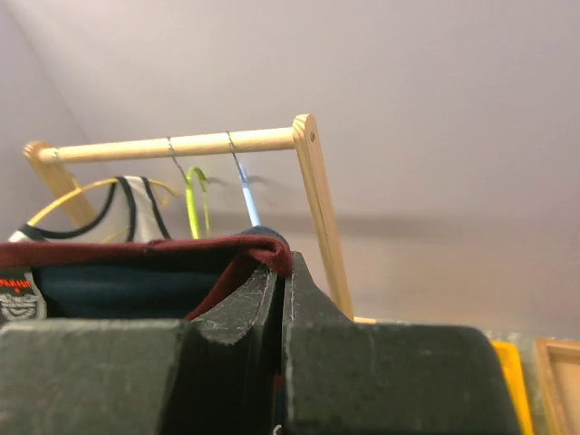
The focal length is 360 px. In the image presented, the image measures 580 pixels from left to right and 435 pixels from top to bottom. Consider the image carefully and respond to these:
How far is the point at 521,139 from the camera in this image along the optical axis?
1.781 feet

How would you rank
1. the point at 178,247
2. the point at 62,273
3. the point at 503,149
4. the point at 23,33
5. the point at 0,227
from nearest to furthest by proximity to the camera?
the point at 178,247
the point at 62,273
the point at 503,149
the point at 0,227
the point at 23,33

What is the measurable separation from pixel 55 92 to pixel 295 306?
3.007 ft

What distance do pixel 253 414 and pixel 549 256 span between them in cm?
73.9

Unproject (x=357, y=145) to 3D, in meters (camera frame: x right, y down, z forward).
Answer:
(0.108, -0.125, 0.636)

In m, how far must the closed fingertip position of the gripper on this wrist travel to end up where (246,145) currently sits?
0.348

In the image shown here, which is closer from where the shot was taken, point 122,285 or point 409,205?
point 122,285

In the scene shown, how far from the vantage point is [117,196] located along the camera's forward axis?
0.720 metres

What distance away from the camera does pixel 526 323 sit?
2.445 ft

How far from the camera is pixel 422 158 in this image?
0.611 meters

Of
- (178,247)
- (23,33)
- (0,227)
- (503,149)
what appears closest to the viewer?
(178,247)

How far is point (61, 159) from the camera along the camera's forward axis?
0.619 meters

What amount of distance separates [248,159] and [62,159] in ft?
1.091

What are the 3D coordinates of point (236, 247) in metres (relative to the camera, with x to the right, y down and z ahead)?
(-0.023, 0.012, 0.133)

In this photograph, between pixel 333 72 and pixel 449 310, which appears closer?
pixel 333 72

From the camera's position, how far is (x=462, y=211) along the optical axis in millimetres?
645

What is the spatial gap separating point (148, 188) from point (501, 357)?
2.631ft

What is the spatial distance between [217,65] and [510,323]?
2.606 ft

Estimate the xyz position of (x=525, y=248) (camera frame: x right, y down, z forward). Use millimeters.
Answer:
(419, 61, 649)

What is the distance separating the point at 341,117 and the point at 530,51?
11.12 inches

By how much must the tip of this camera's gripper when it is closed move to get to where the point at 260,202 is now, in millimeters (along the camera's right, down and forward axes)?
(-75, -47, 634)

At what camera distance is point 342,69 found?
0.569m

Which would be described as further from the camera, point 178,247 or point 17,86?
point 17,86

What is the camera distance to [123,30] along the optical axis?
0.652 m

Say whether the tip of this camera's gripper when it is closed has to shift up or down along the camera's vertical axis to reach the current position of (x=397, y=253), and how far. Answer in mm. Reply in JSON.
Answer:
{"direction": "down", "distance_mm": 61}

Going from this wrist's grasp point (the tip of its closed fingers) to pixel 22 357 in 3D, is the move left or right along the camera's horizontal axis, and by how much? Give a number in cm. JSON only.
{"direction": "left", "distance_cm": 1.9}

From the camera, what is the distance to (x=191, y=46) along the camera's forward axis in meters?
0.628
